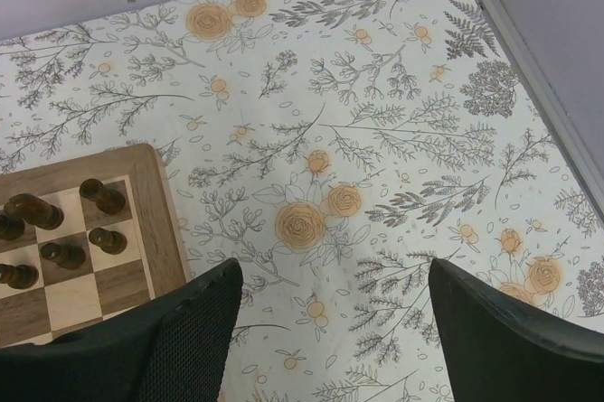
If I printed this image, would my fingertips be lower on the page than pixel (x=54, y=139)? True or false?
True.
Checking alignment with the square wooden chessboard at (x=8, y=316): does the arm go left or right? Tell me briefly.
The square wooden chessboard? left.
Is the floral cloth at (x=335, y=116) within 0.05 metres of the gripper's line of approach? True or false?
False.
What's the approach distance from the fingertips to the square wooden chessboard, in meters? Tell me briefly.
Estimated 0.029 metres.
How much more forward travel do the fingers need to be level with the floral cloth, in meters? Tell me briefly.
Around 0.203 metres to go.
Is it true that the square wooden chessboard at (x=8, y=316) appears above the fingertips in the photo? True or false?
False.
